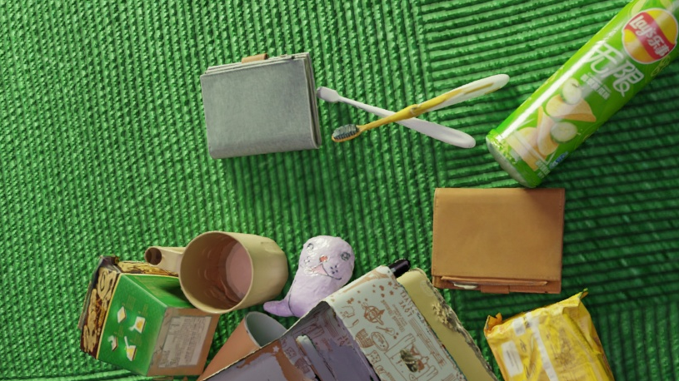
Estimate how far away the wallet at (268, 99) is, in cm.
83.4
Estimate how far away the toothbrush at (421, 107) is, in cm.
78.4
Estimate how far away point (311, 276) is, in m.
0.798
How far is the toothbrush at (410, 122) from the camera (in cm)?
80.6
